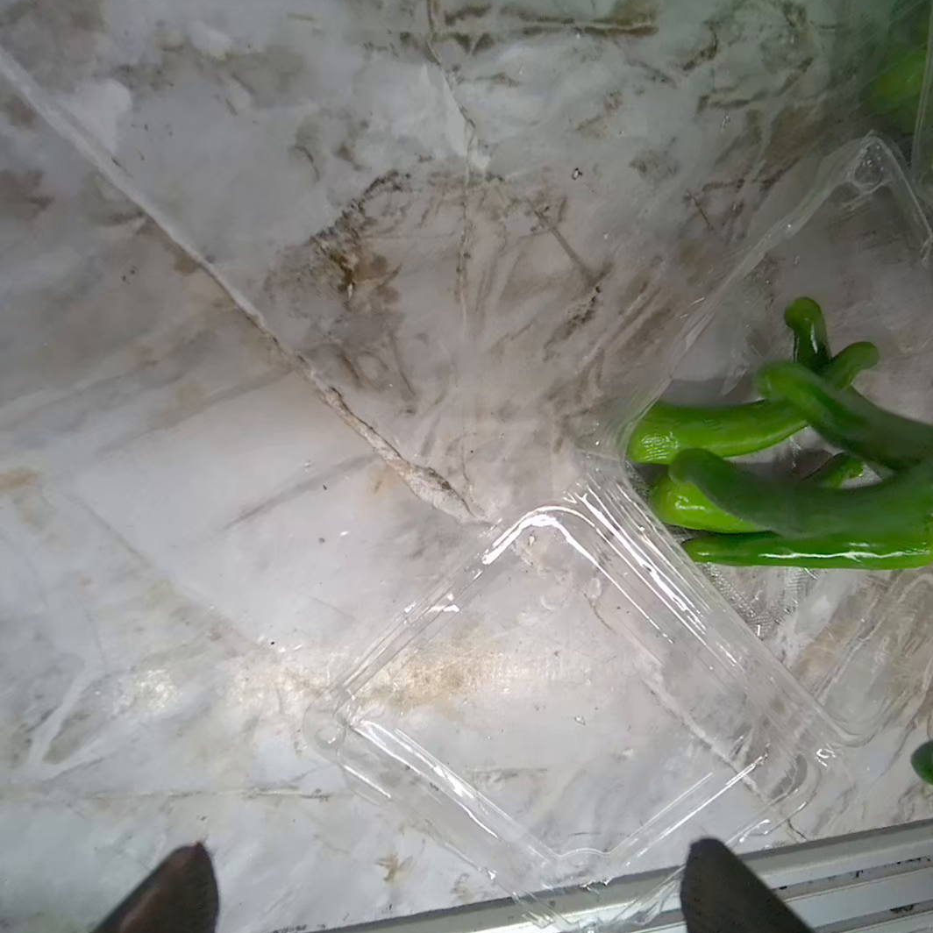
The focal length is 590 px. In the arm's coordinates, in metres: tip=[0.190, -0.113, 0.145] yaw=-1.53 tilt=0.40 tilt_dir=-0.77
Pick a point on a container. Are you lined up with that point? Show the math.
Container: pixel (571, 712)
Spot straight below the gripper: (347, 607)
Error right in the picture ≈ 0.095 m
Error up in the picture ≈ -0.053 m
Picture right, in the arm's axes = (cos(yaw), sin(yaw)) = (cos(-1.53), sin(-1.53)) = (0.041, -0.999)
Picture up, in the arm's axes = (-sin(yaw), cos(yaw)) = (0.999, 0.041)
Move = error right × picture right + error up × picture up = 0.095 × (0.041, -0.999) + (-0.053) × (0.999, 0.041) = (-0.049, -0.097) m
Target = tip + move = (0.190, -0.113) + (-0.049, -0.097) = (0.141, -0.210) m
Length of the move = √((-0.049)² + (-0.097)²) = 0.109 m
Lined up (within 0.02 m)? 0.109 ≥ 0.02, so no
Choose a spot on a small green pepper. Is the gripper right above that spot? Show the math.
Small green pepper: pixel (746, 427)
Spot straight below the gripper: (347, 607)
Error right in the picture ≈ 0.149 m
Error up in the picture ≈ 0.062 m
Picture right, in the arm's axes = (cos(yaw), sin(yaw)) = (cos(-1.53), sin(-1.53)) = (0.041, -0.999)
Picture up, in the arm's axes = (-sin(yaw), cos(yaw)) = (0.999, 0.041)
Move = error right × picture right + error up × picture up = 0.149 × (0.041, -0.999) + 0.062 × (0.999, 0.041) = (0.068, -0.146) m
Target = tip + move = (0.190, -0.113) + (0.068, -0.146) = (0.258, -0.259) m
Length of the move = √(0.068² + (-0.146)²) = 0.161 m
Lined up (within 0.02 m)? 0.161 ≥ 0.02, so no
